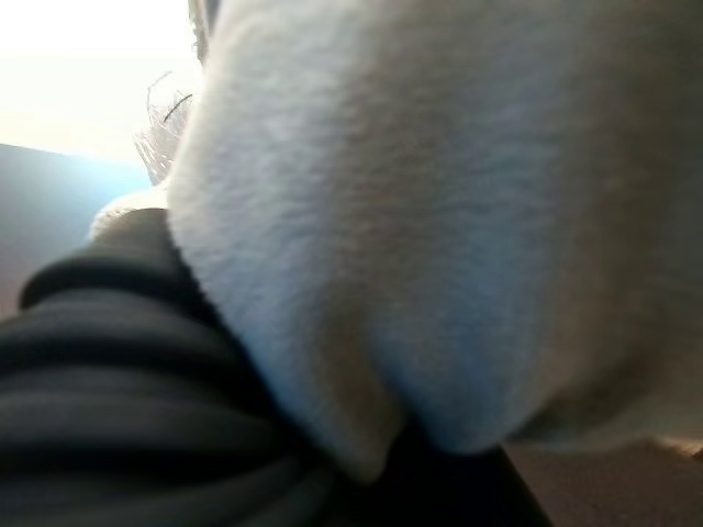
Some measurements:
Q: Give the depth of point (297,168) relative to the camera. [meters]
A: approx. 0.051 m
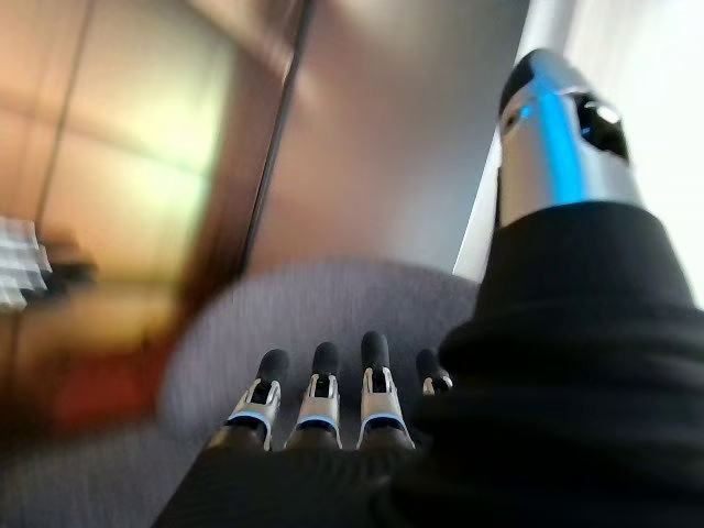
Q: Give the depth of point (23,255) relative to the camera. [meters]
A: approx. 0.232 m
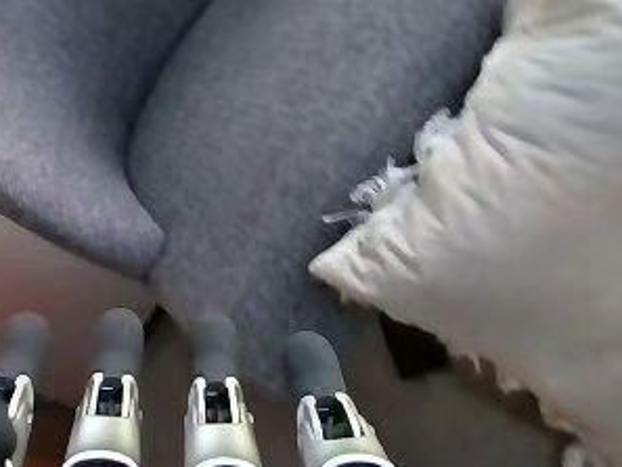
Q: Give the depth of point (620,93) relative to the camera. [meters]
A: approx. 0.593 m
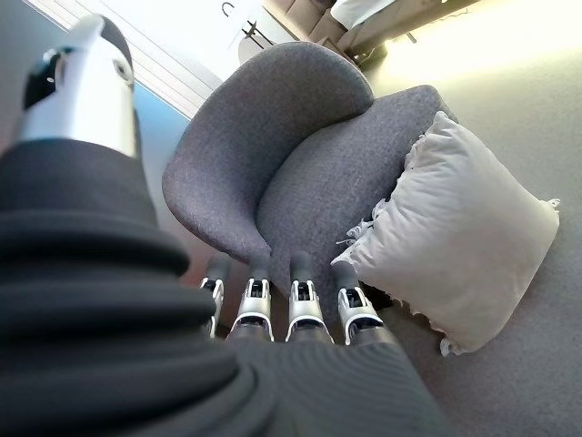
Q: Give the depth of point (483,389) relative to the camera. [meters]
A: approx. 0.621 m
